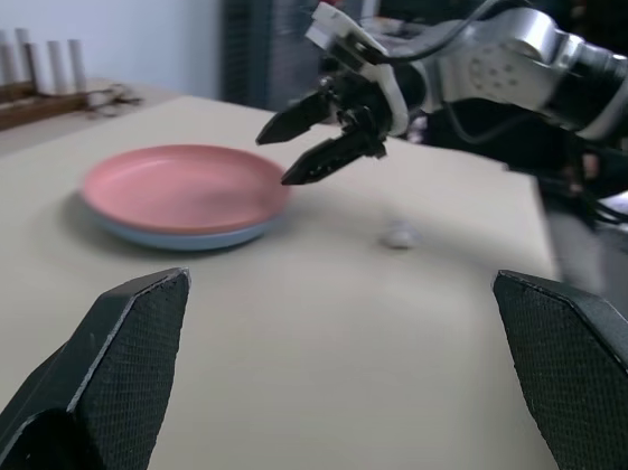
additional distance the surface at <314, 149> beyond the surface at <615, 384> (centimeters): 34.8
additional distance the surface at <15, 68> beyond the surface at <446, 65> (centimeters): 33.5
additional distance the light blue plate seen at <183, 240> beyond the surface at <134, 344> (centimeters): 29.8
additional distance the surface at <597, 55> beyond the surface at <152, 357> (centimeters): 26.4
